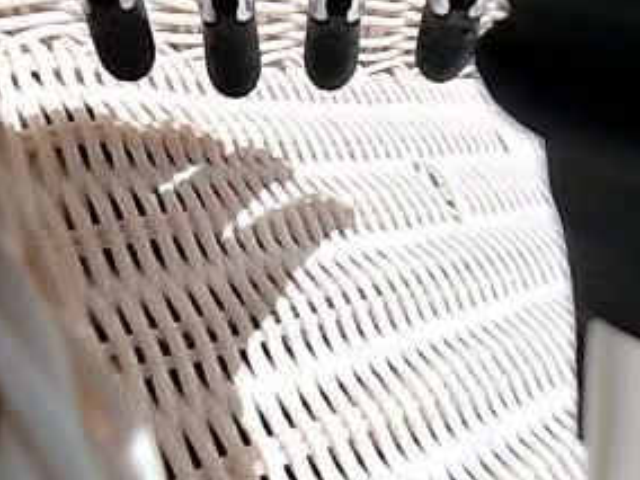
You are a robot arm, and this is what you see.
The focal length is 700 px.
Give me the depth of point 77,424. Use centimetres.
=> 7.1 centimetres
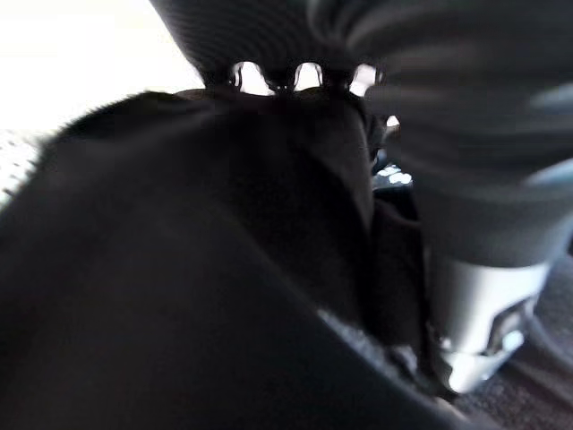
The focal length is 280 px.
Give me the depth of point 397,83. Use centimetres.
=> 5.5 centimetres
